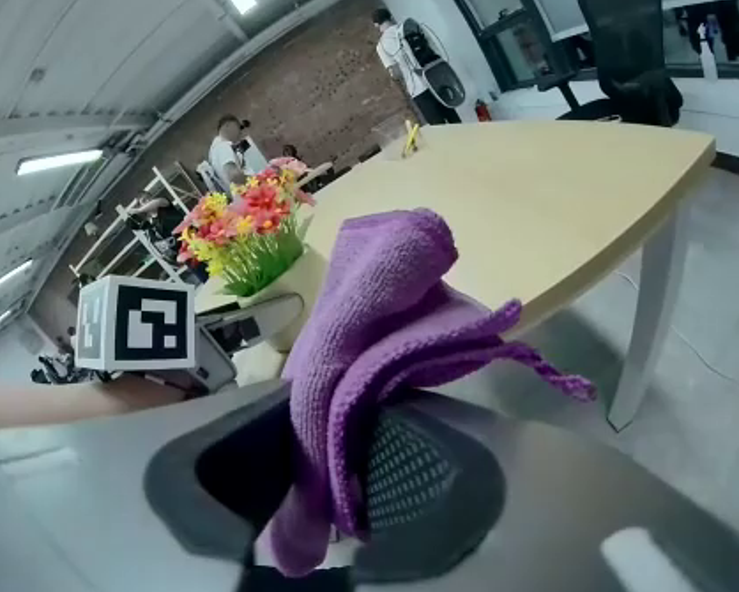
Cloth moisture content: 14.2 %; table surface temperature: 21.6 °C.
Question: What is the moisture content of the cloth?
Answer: The cloth's moisture content is 14.2 %.

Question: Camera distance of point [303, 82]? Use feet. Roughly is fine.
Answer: 10

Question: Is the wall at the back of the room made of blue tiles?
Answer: No, it's brown brick.

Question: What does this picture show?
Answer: A gripper holds a purple cloth near a pale table, with a pot of colorful flowers beside it and people in the background of a large room.

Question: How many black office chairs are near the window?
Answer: One.

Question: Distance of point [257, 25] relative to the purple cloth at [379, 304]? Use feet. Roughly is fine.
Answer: 14

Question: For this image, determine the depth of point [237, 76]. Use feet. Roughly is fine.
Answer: 9

